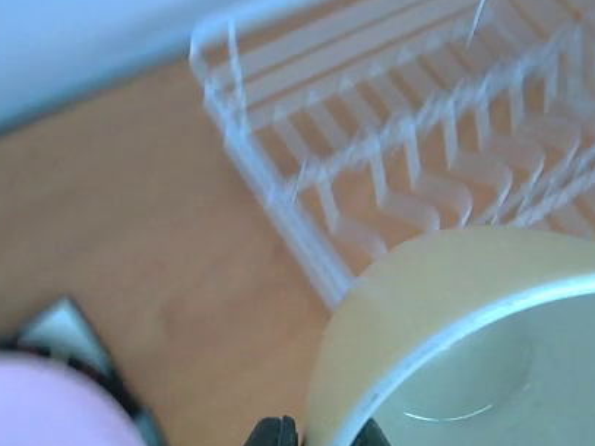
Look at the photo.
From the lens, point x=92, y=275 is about 398 mm away.
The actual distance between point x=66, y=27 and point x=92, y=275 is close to 186 mm.
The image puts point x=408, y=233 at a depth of 426 mm.
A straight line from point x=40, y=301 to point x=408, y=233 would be 265 mm long.
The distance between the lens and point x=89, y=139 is 444 mm.
